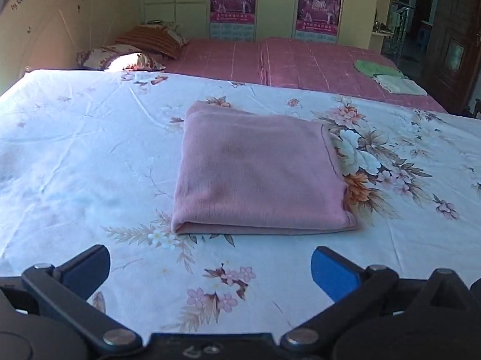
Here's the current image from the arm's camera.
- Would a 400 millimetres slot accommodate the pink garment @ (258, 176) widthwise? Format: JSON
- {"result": true}
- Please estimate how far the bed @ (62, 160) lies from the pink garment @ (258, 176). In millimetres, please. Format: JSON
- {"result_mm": 327}
